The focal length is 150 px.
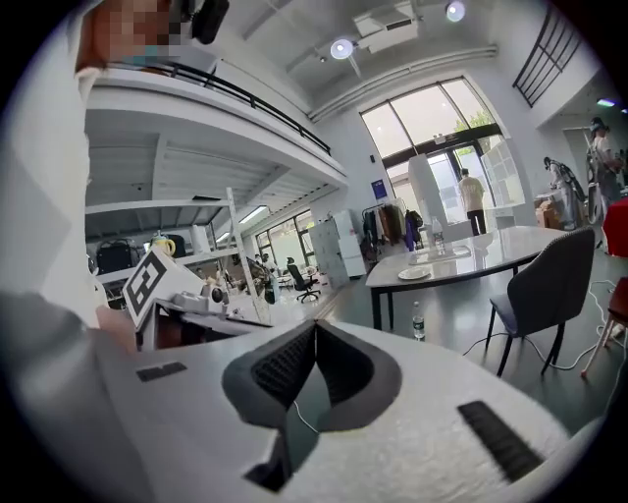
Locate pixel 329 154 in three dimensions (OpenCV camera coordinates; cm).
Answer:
(39.0, -264.9, 389.5)

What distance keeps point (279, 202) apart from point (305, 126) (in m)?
2.342

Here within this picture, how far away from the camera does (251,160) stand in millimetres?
2144

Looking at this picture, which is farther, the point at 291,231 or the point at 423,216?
the point at 291,231

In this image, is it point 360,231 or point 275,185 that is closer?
point 275,185

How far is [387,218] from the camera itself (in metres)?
3.083

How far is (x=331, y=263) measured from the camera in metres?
3.935

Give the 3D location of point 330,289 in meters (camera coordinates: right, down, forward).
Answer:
(0.391, 1.192, 3.904)

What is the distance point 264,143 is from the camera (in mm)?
1560

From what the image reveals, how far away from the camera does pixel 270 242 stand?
5.605m

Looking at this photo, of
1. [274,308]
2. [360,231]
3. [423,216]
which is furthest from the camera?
[360,231]

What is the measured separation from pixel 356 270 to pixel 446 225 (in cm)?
220.3

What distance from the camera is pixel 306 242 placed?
5.088 m

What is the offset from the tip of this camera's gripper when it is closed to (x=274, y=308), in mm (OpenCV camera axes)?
(-1015, 1506, 3278)

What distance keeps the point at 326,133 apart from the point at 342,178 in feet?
5.796

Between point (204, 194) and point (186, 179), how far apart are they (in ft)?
2.095

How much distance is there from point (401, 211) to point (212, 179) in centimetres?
385.7

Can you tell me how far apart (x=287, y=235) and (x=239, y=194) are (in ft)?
8.519

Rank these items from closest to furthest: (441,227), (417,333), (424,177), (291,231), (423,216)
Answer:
(441,227) < (417,333) < (424,177) < (423,216) < (291,231)

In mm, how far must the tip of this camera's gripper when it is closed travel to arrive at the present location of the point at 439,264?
805

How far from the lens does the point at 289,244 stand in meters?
5.425

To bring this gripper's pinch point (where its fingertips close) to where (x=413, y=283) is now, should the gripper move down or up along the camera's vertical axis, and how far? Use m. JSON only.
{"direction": "down", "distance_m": 0.109}

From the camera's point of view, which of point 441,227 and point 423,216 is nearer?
point 441,227

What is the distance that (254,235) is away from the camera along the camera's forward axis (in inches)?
223.67

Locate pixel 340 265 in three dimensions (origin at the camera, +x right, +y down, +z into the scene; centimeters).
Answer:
(65.6, 52.6, 378.5)

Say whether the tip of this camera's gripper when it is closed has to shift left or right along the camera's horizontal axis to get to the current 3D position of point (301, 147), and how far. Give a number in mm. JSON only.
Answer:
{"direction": "left", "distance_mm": 233}

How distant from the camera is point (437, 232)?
0.832 meters
